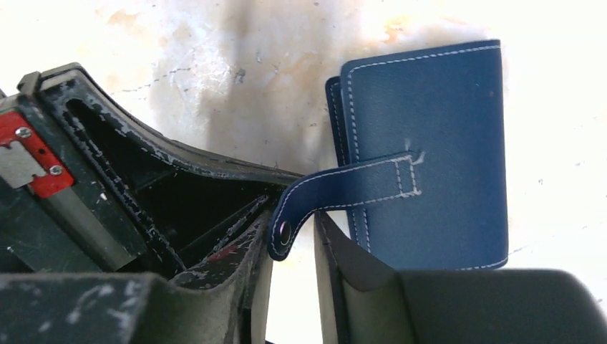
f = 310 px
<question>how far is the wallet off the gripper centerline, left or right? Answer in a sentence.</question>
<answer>The sideways correction needed to align the end effector with the wallet is 0.054 m to the right.</answer>
